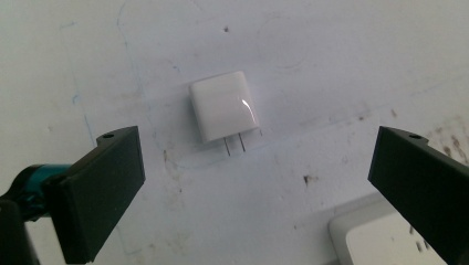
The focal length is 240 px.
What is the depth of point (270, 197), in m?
0.211
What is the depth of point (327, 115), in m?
0.220
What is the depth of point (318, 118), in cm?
21.9
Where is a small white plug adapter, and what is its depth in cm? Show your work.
Location: (223, 113)
Edges: (215, 76), (231, 134)
Size in pixels = √((231 − 215)² + (134 − 76)²) = 60 px
True size ≈ 4.9 cm
Distance = focal length × true size ÷ size in pixels = 240 × 4.9 ÷ 60 = 19.6 cm
